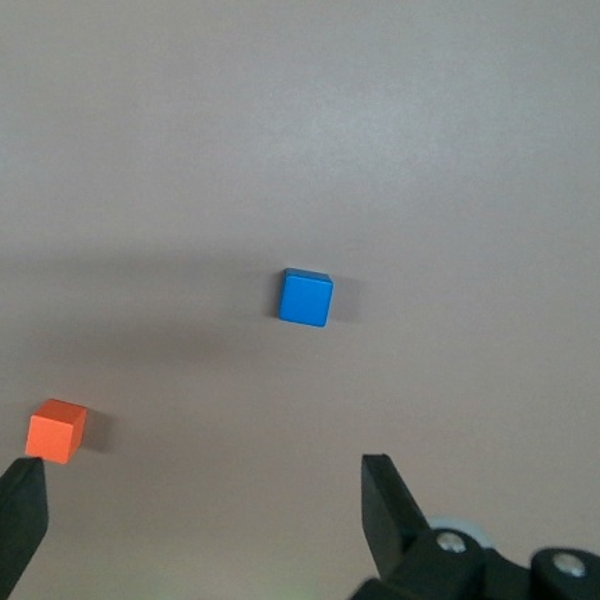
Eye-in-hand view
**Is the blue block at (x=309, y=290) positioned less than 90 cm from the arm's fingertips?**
Yes

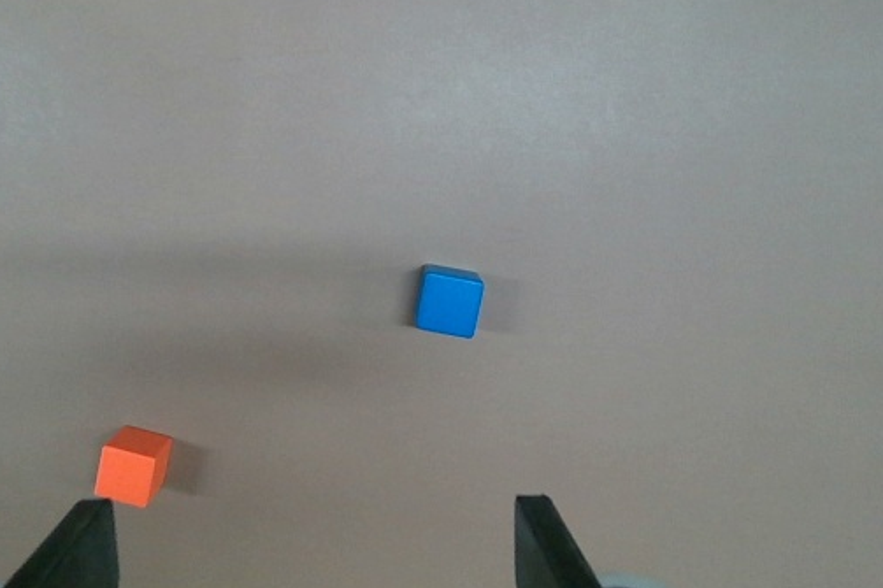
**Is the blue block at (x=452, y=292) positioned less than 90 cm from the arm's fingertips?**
Yes

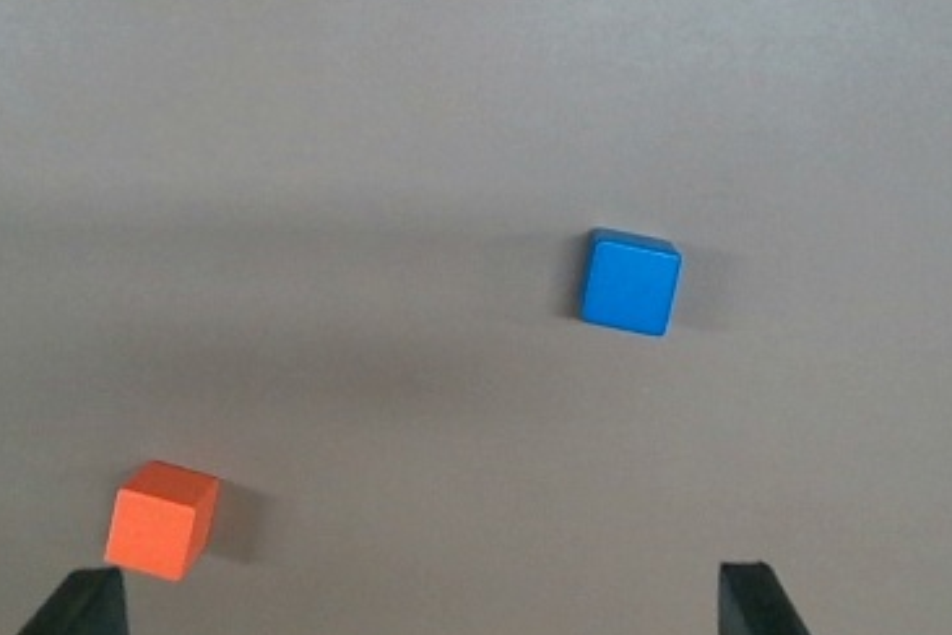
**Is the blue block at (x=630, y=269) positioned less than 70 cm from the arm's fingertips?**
Yes

